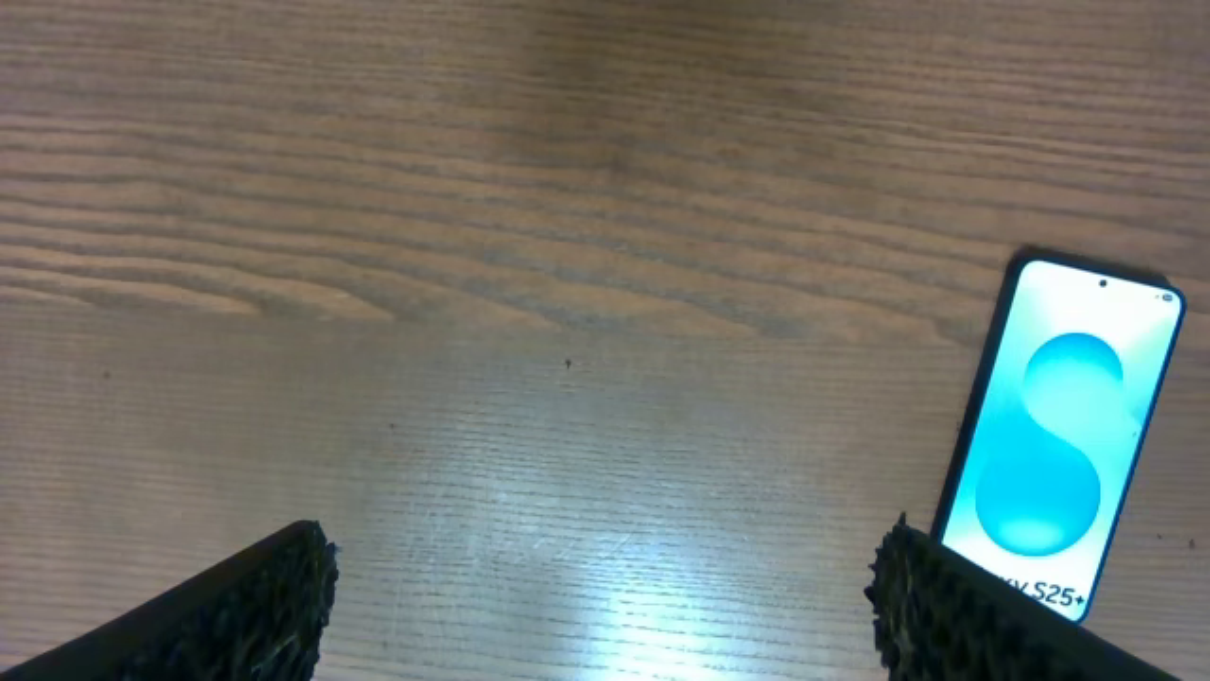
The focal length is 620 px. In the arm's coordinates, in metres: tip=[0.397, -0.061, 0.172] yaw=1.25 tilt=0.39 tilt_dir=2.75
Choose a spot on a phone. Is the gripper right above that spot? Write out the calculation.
Phone: pixel (1086, 320)
Going straight down, the gripper lands at: (595, 390)
Offset right in the picture ≈ 0.212 m
Offset up in the picture ≈ 0.034 m
Picture right, in the arm's axes = (cos(yaw), sin(yaw)) = (cos(1.25), sin(1.25)) = (0.315, 0.949)
Picture up, in the arm's axes = (-sin(yaw), cos(yaw)) = (-0.949, 0.315)
Move = offset right * picture right + offset up * picture up = 0.212 * (0.315, 0.949) + 0.034 * (-0.949, 0.315) = (0.035, 0.212) m
Target = tip + move = (0.397, -0.061) + (0.035, 0.212) = (0.432, 0.151) m
Length of the move = sqrt(0.035^2 + 0.212^2) = 0.215 m
Lined up (within 0.02 m)? 0.215 >= 0.02, so no
